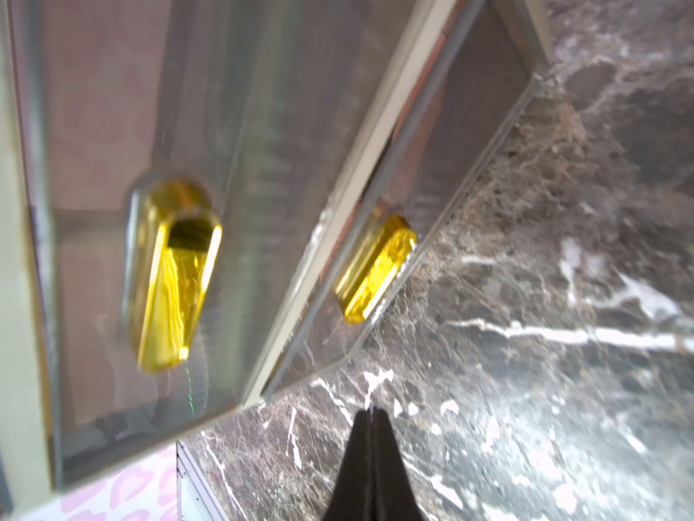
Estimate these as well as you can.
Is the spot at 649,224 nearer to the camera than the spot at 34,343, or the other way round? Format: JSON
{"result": "spot at 34,343"}
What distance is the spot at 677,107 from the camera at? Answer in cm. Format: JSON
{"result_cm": 9.6}
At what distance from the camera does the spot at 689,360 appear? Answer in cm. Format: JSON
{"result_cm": 9.8}
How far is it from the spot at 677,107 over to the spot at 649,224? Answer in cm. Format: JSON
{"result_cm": 4.0}
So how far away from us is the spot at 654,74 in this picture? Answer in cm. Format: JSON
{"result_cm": 10.0}
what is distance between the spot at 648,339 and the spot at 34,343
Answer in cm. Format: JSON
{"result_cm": 18.9}
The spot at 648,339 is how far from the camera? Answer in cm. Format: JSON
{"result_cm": 10.6}
